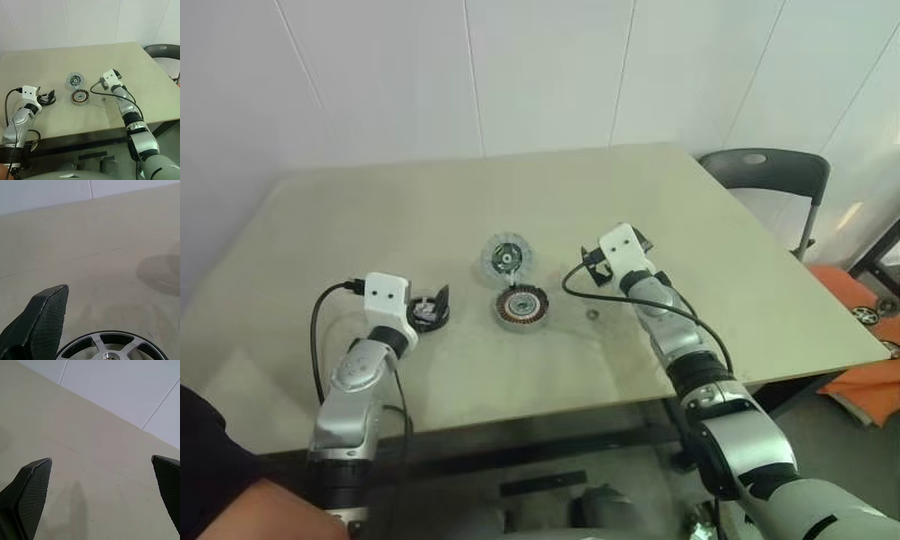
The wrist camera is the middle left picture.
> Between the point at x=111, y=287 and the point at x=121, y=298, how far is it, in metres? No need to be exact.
around 0.02 m
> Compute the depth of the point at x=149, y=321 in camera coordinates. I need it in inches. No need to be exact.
around 6 in
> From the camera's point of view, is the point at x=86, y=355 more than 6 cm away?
yes
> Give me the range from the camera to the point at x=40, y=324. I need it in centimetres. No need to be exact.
around 7 cm
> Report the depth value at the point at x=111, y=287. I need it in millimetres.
around 214 mm
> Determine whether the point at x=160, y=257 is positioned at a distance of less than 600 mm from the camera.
yes
